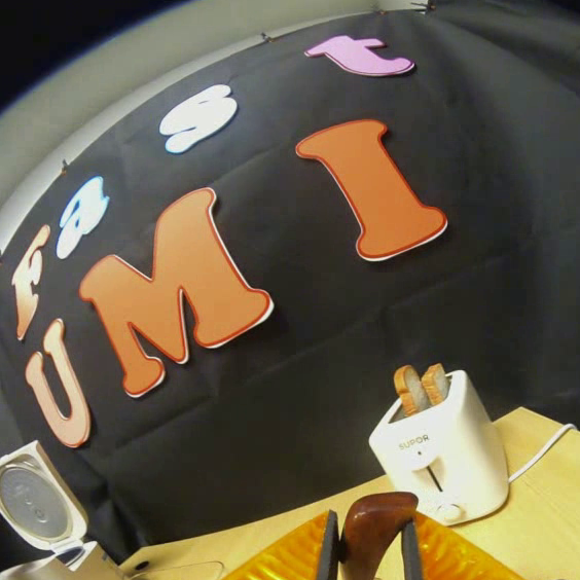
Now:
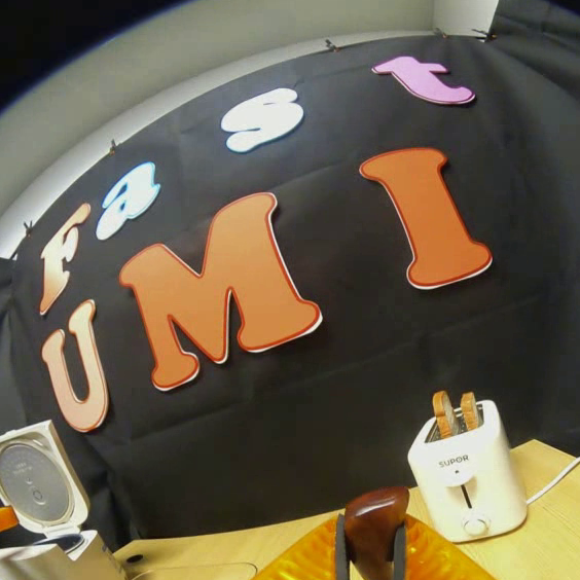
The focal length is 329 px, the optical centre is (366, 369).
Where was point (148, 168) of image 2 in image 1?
[97, 182]
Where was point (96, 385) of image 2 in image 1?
[76, 400]
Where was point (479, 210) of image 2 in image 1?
[428, 175]
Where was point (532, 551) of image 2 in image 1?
[515, 536]
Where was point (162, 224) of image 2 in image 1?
[114, 235]
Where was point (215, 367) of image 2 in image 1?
[179, 368]
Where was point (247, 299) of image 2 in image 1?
[198, 296]
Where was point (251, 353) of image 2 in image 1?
[210, 349]
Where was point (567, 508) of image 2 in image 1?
[552, 484]
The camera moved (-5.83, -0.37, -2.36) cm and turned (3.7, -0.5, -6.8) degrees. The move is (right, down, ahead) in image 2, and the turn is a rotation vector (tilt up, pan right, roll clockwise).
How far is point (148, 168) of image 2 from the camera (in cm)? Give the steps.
Match in image 1: (97, 182)
Lens distortion: too large to triangulate
Depth: about 54.6 cm
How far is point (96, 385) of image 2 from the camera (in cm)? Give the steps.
Match in image 1: (76, 400)
Lens distortion: too large to triangulate
Depth: about 58.1 cm
